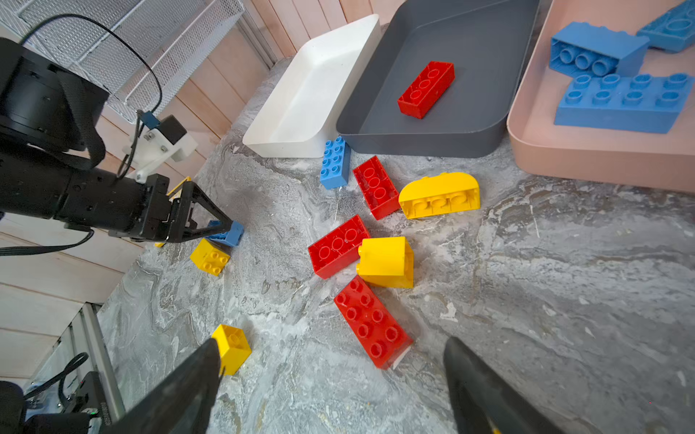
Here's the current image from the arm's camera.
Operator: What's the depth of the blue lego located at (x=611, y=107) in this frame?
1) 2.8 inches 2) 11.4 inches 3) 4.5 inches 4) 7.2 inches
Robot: 4
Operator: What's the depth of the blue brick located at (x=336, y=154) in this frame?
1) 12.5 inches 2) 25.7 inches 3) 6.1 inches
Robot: 1
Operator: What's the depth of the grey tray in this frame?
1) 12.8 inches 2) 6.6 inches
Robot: 1
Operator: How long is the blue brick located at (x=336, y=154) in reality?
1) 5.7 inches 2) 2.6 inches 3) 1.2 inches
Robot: 2
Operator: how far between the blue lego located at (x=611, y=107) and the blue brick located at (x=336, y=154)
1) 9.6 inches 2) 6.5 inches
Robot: 1
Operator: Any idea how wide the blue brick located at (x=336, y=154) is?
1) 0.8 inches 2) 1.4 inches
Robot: 2
